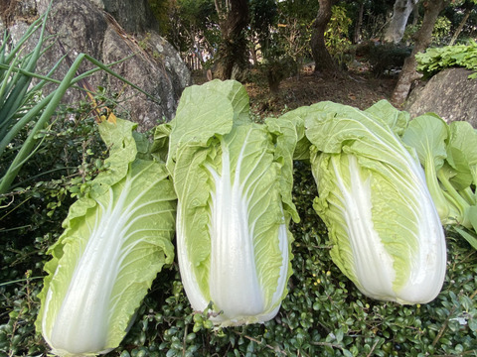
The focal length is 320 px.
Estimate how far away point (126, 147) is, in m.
0.502
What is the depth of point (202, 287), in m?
0.470
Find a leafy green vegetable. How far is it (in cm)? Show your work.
Location: (232, 203)
Opposite edges: (218, 80), (243, 322)
Span in pixels = sqrt((243 - 218)^2 + (322 - 80)^2) = 243 px
Physical span: about 37.0 cm
Depth = focal length * physical span / span in pixels = 320 * 37.0 / 243 = 48.7 cm
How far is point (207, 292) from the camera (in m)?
0.468
